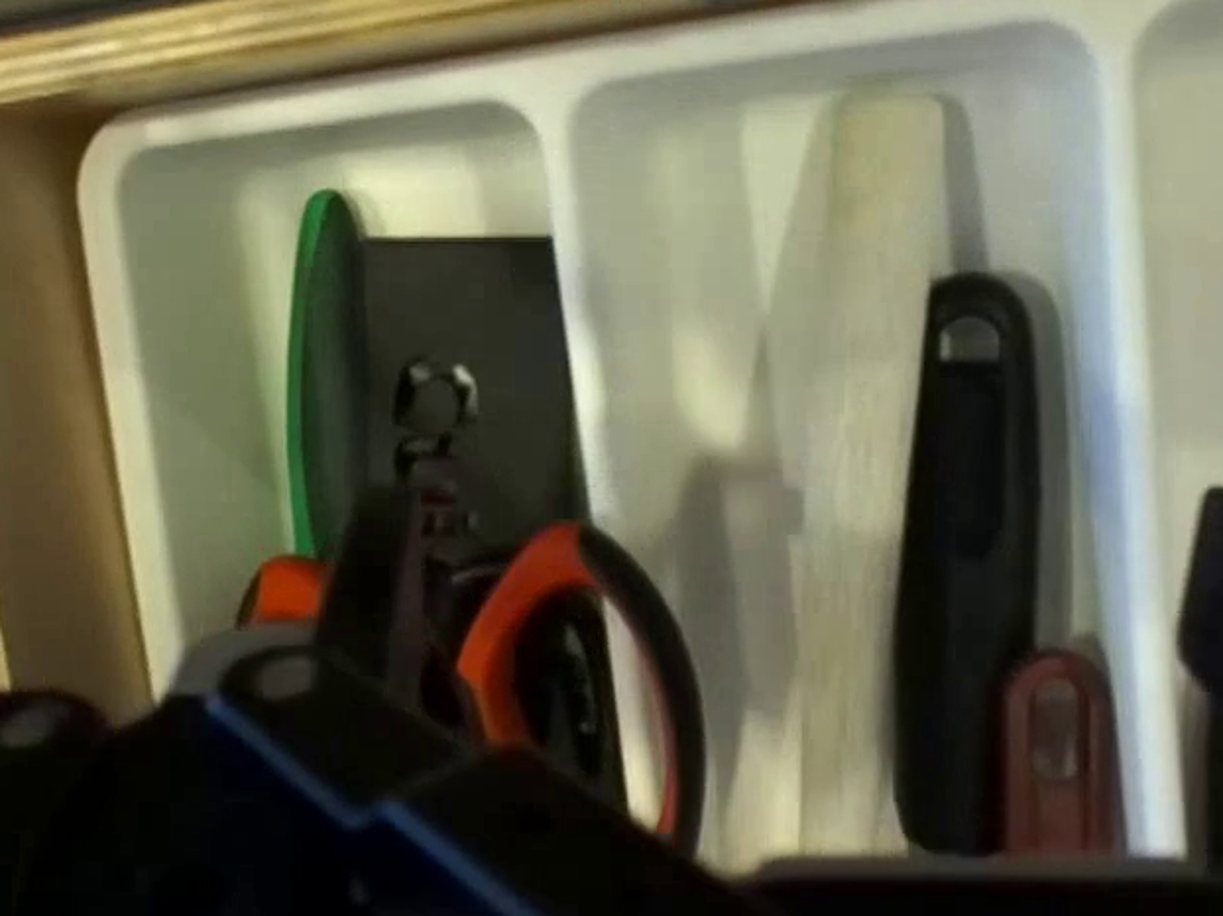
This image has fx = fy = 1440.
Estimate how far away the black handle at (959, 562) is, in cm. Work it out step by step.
Real size ≈ 2.3 cm
Edge pixels: (902, 559), (1035, 568)
Size in the image = √((1035 − 902)² + (568 − 559)²) = 133 px
Depth = focal length × real size / size in the image = 1440 × 2.3 / 133 = 24.9 cm
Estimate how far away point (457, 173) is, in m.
0.304
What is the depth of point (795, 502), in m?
0.282
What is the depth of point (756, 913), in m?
0.081
